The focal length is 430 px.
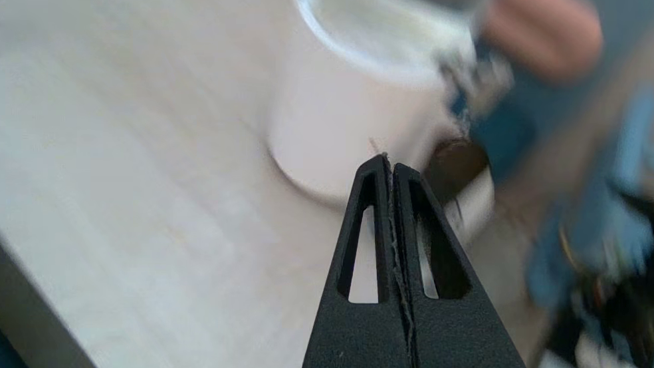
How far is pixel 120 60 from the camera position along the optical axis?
70.4 cm

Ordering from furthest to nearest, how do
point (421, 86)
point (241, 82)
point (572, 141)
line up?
point (572, 141)
point (241, 82)
point (421, 86)

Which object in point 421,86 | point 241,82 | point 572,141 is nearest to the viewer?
point 421,86

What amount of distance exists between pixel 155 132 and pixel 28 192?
17.1 cm

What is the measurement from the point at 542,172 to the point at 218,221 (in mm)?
1268

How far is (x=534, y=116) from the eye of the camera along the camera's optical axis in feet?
4.483

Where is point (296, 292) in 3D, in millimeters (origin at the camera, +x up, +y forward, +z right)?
(-130, 527, -36)

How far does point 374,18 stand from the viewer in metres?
0.420

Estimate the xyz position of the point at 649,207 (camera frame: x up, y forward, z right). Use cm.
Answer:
(-3.0, 54.2, 41.7)

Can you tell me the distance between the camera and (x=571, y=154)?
1.373 m

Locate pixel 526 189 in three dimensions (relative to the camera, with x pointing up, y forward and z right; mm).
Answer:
(-18, 1545, 723)

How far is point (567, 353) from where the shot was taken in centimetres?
60.6

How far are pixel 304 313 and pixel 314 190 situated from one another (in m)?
0.164

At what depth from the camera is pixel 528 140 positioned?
4.484 feet

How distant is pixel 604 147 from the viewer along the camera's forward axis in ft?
3.226

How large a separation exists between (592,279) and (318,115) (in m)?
0.538

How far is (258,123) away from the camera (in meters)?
0.687

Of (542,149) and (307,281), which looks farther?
(542,149)

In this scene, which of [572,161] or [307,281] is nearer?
[307,281]

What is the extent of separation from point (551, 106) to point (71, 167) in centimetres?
128.4

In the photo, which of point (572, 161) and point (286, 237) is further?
point (572, 161)

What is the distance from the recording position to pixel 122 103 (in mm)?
650

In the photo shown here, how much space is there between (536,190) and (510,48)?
0.552m
